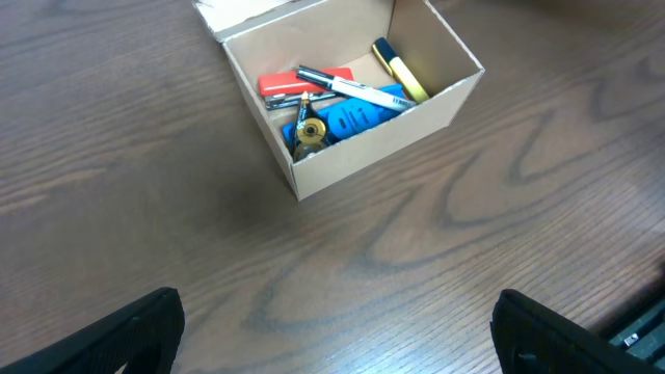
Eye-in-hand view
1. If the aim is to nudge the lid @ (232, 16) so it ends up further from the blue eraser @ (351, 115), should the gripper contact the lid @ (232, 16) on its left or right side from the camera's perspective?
right
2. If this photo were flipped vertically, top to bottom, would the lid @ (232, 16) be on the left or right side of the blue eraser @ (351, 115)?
left
